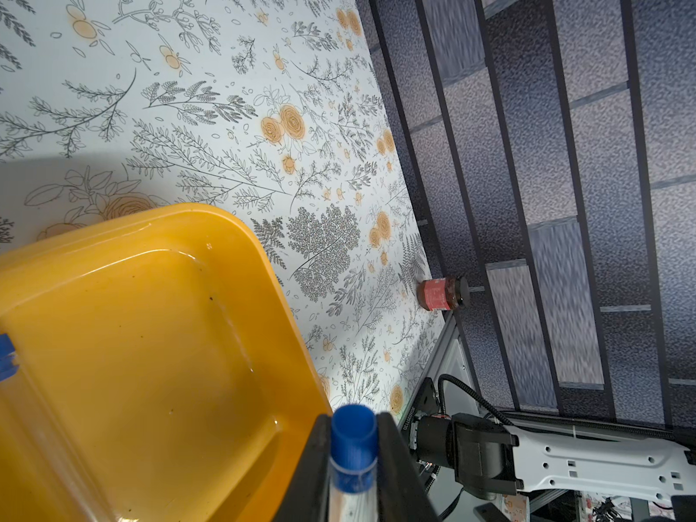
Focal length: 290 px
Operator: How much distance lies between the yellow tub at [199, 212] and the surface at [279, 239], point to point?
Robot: 0.135 m
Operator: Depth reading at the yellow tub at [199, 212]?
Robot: 0.186 m
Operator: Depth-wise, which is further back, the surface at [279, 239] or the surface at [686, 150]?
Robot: The surface at [686, 150]
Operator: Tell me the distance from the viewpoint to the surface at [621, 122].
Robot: 0.449 m
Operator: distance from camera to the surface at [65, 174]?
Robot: 0.187 m
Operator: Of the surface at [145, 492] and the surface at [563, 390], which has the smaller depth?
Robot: The surface at [145, 492]
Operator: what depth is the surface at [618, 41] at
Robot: 0.421 m
